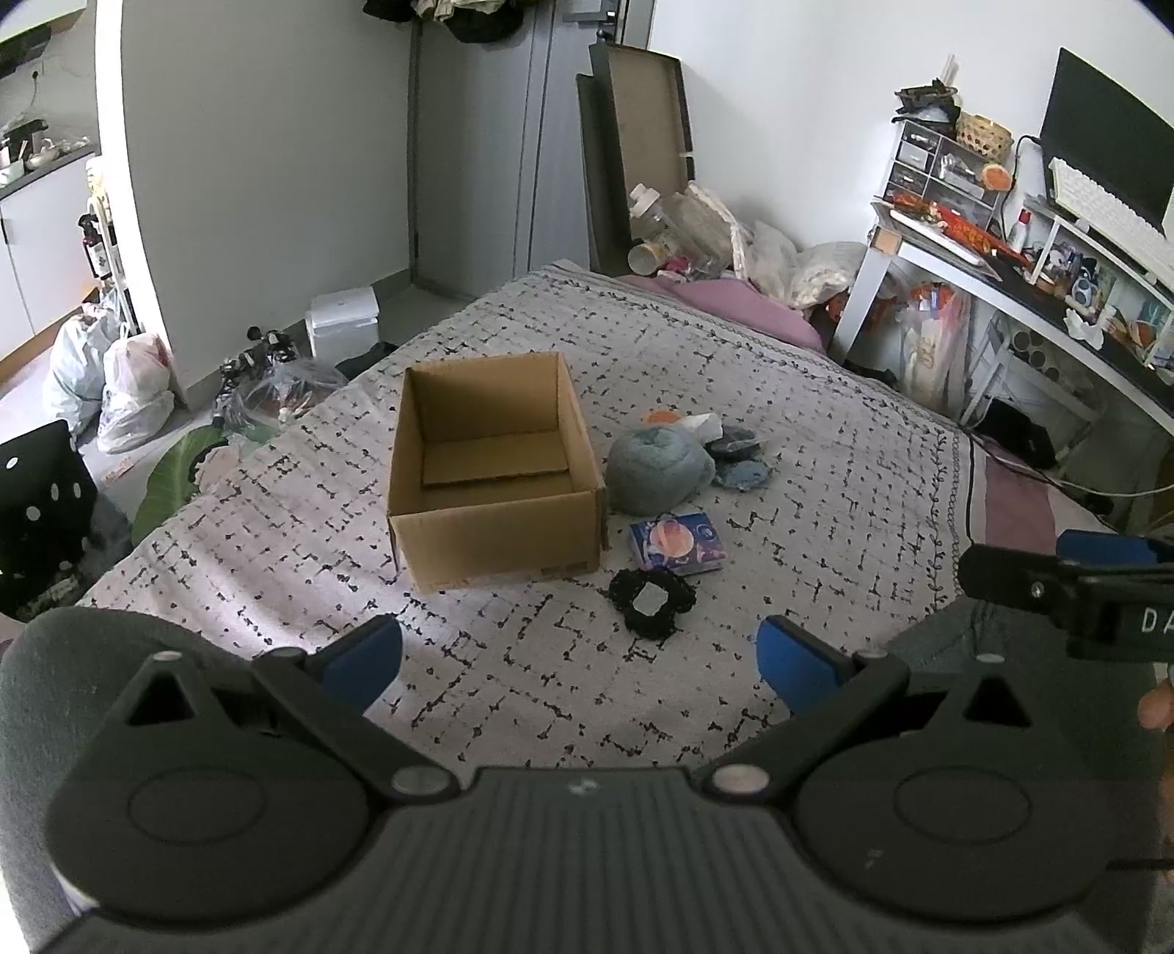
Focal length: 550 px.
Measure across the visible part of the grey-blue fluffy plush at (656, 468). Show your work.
Real span ≈ 8.0 cm
Edge pixels: (639, 429), (673, 507)
Apparent span = √((673 - 639)² + (507 - 429)²) = 85 px
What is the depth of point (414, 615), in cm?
42.0
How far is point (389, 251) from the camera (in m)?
1.662
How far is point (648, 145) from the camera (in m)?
0.980
